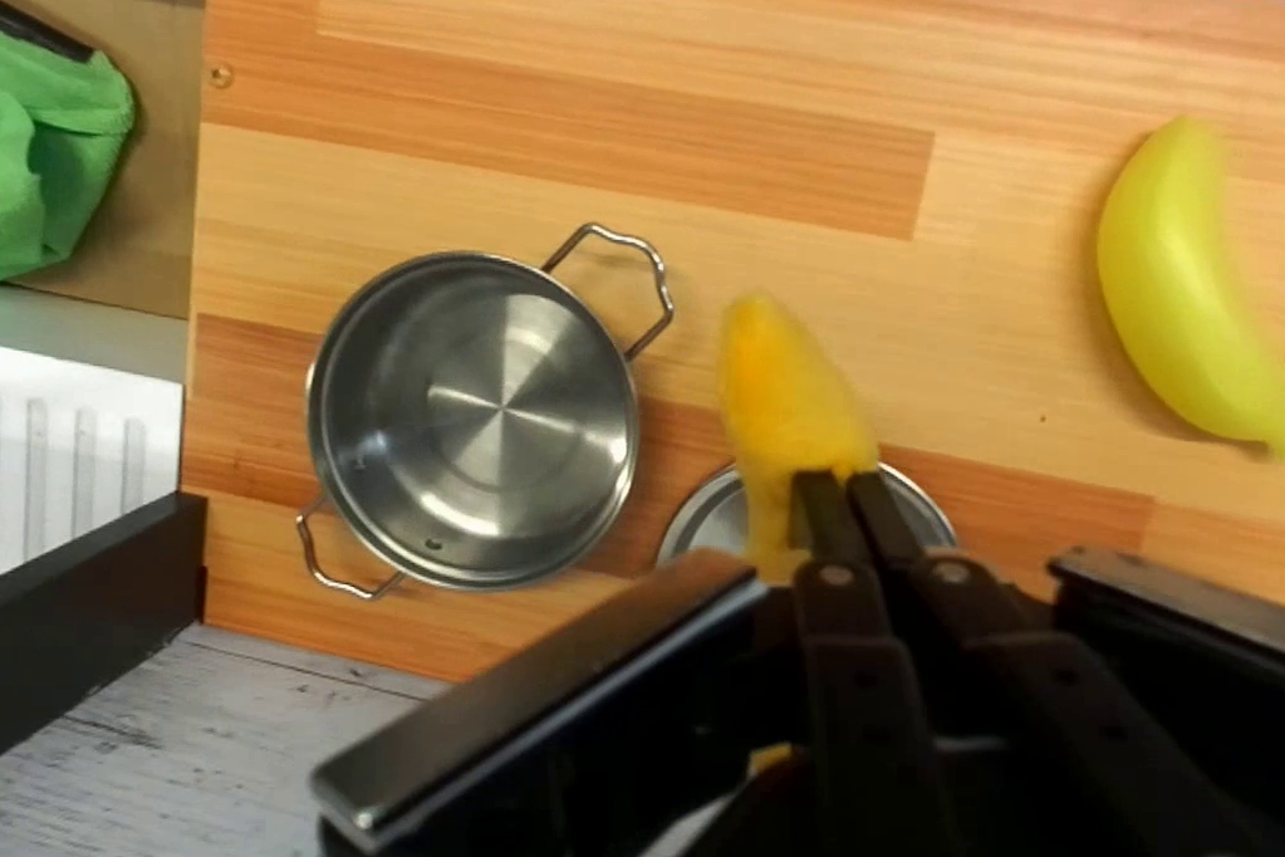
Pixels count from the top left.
farther from viewpoint the upright metal pot near (469, 422) vs the yellow banana toy near (1180, 298) - The upright metal pot
width of the upright metal pot near (469, 422) in scene - 4in
the carrot plushie near (785, 410) z-depth - 7in
